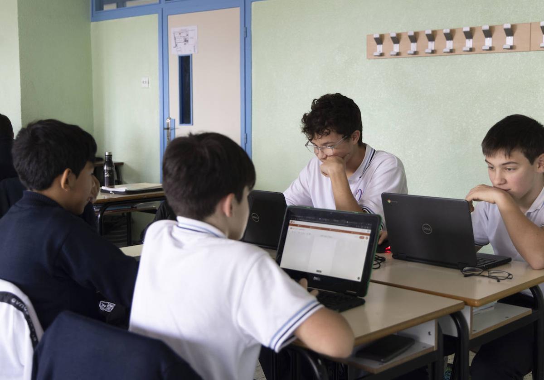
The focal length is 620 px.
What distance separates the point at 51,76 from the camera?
5.91m

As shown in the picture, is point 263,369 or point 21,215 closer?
point 21,215

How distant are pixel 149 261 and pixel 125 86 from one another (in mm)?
4890

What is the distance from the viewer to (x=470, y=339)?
5.77 ft

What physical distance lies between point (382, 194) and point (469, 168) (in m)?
1.96

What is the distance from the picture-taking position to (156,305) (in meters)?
1.31

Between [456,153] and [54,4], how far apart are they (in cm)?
408

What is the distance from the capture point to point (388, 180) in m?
2.60

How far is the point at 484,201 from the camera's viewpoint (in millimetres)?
2193

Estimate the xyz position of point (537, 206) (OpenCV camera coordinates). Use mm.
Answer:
(957, 61, 2217)

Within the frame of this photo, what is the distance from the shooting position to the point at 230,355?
1.25 m

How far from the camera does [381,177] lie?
262 centimetres

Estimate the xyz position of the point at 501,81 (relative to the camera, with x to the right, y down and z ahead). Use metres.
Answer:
(1.39, -0.66, 3.74)

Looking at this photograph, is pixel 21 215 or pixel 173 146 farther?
pixel 21 215

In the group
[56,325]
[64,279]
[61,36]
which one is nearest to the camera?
[56,325]

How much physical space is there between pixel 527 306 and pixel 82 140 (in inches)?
61.1

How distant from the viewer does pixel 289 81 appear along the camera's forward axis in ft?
15.7

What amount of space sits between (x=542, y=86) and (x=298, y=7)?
6.26 feet

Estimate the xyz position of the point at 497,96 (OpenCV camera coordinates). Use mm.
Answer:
(1375, -575, 3764)

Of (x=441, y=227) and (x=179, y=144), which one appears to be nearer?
(x=179, y=144)

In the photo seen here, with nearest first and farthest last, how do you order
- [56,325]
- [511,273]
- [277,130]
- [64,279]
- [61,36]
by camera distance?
1. [56,325]
2. [64,279]
3. [511,273]
4. [277,130]
5. [61,36]

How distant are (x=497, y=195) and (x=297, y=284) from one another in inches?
45.4

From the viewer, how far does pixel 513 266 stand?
84.7 inches
